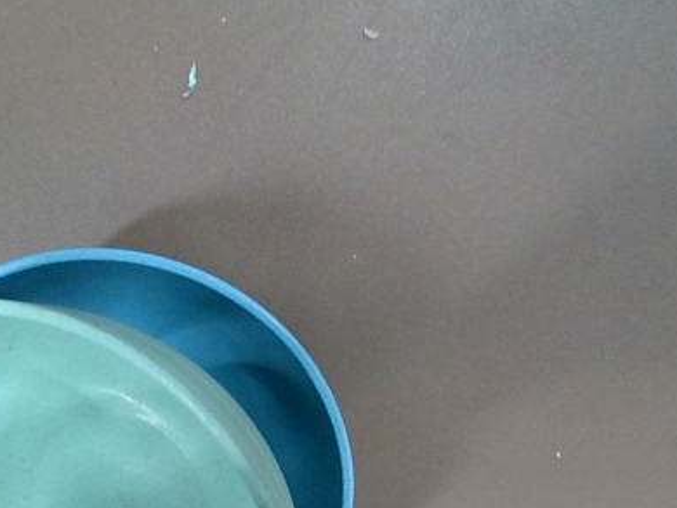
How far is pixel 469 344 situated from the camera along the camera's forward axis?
0.748 feet

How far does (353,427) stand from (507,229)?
85 millimetres

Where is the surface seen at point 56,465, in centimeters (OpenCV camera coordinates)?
(-7.9, 5.9, 18.4)

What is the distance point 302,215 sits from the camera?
223 millimetres

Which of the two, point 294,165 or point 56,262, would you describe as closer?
point 56,262

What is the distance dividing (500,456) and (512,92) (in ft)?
0.407

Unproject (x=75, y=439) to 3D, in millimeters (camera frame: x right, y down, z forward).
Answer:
(-73, 52, 183)

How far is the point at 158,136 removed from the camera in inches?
8.62

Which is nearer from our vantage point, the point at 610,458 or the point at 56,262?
the point at 56,262

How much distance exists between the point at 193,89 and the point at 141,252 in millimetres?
56

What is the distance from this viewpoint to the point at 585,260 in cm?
22.6

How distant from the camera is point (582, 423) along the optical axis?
232 millimetres

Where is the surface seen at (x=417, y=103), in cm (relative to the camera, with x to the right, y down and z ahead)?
(2.5, -4.8, 22.0)

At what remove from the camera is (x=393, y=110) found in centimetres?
22.0

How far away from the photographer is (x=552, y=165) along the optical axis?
22.3cm

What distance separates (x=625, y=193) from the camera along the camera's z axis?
8.84 inches

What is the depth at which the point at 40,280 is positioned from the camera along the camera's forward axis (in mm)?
192

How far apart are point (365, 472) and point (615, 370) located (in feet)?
0.310

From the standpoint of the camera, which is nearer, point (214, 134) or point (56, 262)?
point (56, 262)

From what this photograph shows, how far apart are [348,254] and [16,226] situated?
0.108 metres

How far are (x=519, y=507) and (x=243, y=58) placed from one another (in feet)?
0.593
